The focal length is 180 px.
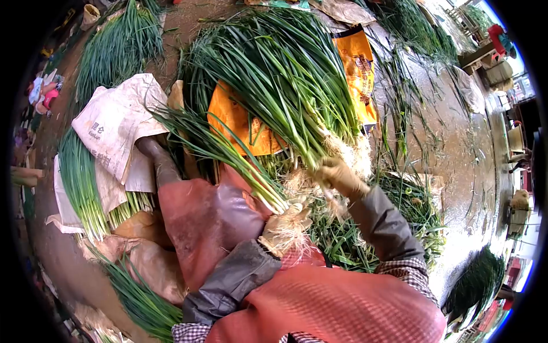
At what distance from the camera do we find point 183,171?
674 mm

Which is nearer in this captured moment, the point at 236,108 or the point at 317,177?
the point at 317,177

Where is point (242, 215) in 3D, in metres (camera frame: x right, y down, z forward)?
(-0.080, 0.094, 0.370)

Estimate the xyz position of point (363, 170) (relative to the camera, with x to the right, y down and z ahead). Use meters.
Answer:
(0.366, -0.009, 0.694)

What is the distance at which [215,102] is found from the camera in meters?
0.562

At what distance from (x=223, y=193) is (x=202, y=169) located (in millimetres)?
328

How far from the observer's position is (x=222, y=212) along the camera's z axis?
0.359 m

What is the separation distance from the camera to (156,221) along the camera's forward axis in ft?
2.126

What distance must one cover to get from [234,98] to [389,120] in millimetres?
806

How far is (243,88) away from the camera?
53.5cm

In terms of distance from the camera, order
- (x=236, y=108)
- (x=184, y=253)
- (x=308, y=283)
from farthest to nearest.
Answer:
(x=236, y=108) → (x=184, y=253) → (x=308, y=283)

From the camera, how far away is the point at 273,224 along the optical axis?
356mm

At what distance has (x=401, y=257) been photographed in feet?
0.898

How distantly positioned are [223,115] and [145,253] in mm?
683

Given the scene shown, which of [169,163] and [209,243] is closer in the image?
[209,243]

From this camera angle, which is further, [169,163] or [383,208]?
[169,163]

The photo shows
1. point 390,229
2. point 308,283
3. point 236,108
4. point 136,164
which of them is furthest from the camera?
point 136,164

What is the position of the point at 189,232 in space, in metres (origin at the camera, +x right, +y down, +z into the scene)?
(-0.213, 0.141, 0.361)

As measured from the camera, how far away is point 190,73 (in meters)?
0.636

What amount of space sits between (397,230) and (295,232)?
0.753 feet

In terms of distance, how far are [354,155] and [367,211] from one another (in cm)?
29.7

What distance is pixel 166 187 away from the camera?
0.470 meters

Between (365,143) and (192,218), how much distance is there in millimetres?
635
